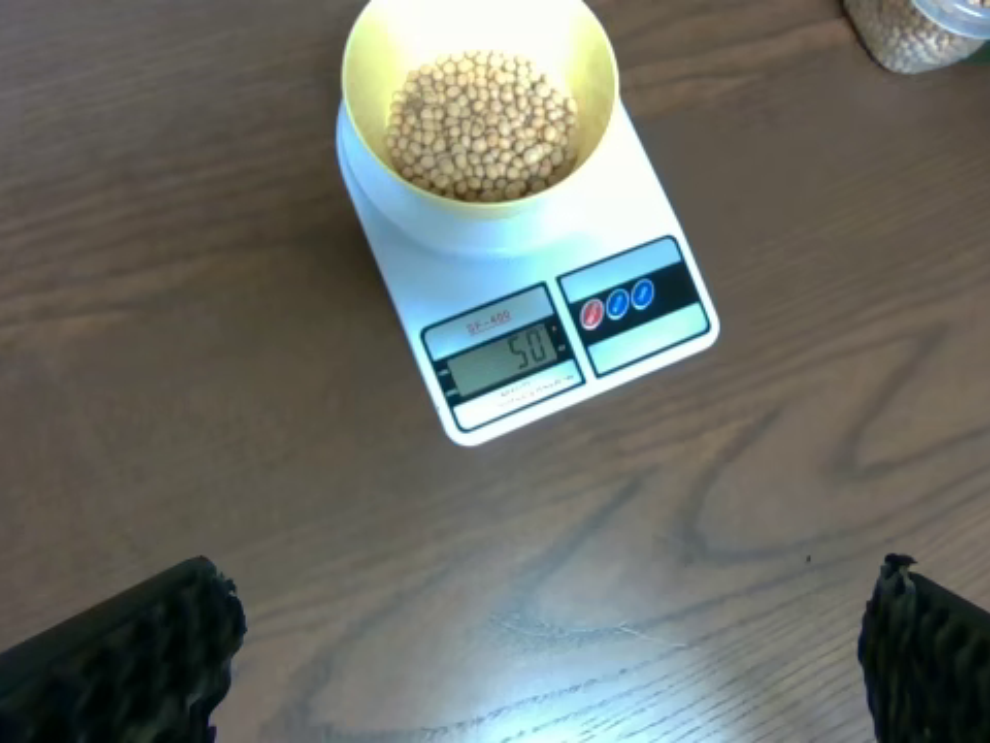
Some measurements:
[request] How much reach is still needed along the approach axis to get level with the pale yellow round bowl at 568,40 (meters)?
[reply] 0.278 m
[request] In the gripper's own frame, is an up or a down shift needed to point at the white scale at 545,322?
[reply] Down
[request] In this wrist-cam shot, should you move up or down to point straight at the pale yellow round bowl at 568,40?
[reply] Up
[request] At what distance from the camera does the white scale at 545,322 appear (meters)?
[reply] 0.334 m
